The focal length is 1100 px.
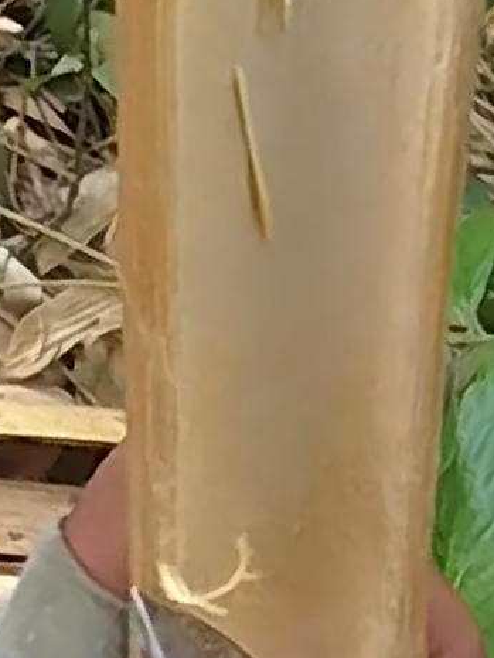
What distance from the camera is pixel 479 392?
506mm

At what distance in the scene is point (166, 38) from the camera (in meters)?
0.117

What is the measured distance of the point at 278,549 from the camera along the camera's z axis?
166 millimetres

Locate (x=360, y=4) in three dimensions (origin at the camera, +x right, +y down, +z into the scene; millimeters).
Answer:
(13, -38, 127)

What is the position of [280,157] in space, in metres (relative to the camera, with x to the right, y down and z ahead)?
(0.004, -0.022, 0.138)

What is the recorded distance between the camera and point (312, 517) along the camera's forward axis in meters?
0.163

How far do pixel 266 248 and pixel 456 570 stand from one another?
1.187 feet

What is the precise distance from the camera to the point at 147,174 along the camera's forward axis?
0.124 m

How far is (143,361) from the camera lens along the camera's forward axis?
0.439 ft

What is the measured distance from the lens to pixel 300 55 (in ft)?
0.431

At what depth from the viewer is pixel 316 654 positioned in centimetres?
16.9

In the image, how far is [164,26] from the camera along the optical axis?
0.117 m

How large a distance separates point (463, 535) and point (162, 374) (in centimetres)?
36.8

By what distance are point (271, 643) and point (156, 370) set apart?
0.188 feet

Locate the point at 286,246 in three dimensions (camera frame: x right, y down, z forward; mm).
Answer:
(5, -11, 142)
